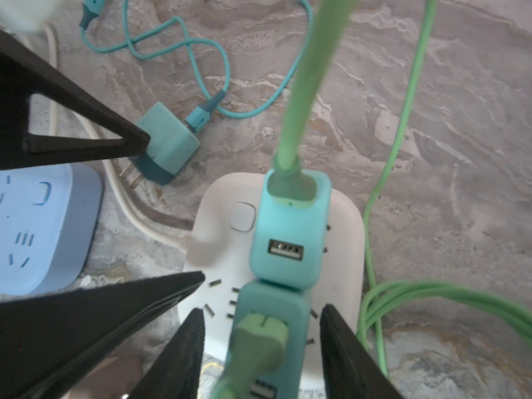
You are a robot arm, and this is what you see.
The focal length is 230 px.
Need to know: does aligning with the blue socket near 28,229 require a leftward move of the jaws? Yes.
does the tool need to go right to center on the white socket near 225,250 No.
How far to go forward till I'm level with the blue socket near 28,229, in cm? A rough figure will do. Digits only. 8
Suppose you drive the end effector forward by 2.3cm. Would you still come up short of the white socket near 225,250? Yes.
